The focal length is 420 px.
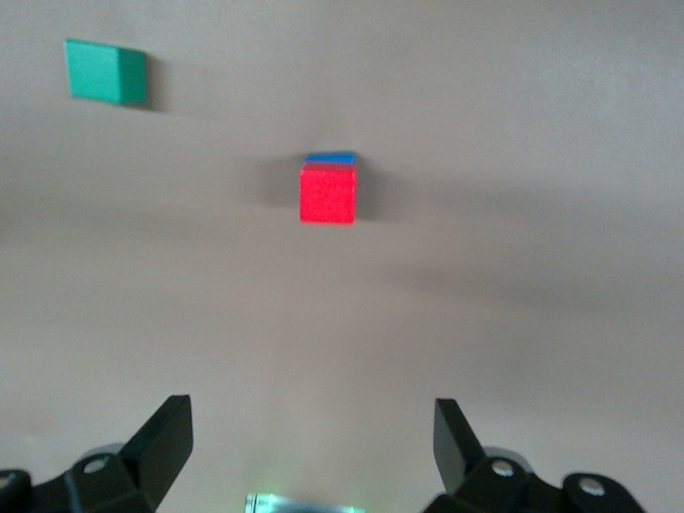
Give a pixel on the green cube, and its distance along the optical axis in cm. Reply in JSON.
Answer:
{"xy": [105, 73], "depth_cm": 37.7}

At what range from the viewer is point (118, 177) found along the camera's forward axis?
1.524 ft

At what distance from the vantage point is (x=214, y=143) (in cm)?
44.7

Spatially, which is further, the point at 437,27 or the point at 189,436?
the point at 437,27

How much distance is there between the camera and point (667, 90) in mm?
413

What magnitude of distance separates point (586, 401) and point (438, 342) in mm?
230

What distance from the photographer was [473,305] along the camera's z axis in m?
0.51

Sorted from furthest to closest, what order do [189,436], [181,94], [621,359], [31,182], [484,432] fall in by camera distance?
[484,432] → [621,359] → [31,182] → [181,94] → [189,436]

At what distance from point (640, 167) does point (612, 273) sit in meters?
0.13

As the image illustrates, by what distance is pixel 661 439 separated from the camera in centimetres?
58.4

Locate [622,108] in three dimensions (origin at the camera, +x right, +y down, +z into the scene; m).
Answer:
(0.285, -0.154, 0.421)

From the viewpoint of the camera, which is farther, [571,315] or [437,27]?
[571,315]

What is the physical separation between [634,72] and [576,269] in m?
0.22

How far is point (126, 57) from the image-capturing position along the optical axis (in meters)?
0.39

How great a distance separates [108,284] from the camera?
0.52 m

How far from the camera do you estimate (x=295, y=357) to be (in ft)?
1.80

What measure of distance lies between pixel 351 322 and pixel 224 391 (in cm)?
21.0

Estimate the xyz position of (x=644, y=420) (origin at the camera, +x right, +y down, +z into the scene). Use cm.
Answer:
(41.9, 22.7, 57.2)
